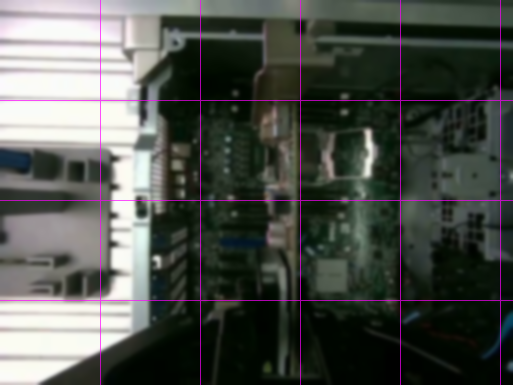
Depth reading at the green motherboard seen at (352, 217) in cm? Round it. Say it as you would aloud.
forty-three centimetres

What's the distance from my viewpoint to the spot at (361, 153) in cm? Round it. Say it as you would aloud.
forty-three centimetres

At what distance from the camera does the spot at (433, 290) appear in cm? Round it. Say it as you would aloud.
thirty-eight centimetres

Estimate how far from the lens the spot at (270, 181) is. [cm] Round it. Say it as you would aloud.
forty-two centimetres

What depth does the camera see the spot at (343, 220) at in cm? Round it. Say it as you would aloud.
forty-three centimetres

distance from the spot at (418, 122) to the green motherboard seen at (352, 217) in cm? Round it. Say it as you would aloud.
seventeen centimetres

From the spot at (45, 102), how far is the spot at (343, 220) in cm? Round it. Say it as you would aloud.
forty-five centimetres

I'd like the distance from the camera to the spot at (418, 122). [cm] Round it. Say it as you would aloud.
forty-four centimetres

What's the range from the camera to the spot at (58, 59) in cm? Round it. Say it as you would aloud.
forty-four centimetres

